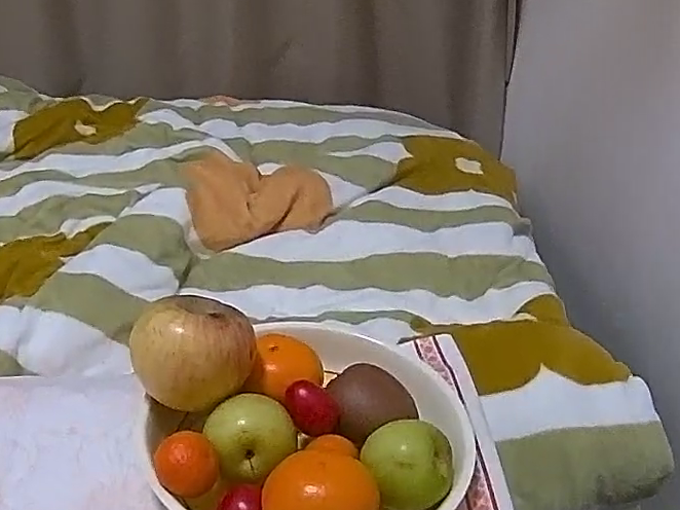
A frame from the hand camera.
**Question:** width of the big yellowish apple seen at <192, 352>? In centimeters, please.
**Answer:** ~7.3 centimeters

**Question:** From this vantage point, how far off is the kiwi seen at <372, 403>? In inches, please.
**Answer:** ~18.2 inches

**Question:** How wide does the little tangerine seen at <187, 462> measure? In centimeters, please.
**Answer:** ~3.5 centimeters

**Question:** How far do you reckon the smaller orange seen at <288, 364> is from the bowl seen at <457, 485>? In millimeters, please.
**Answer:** ~130 millimeters

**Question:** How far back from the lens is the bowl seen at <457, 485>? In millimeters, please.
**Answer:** ~419 millimeters

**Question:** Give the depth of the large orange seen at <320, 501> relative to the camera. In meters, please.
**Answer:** ~0.377 meters

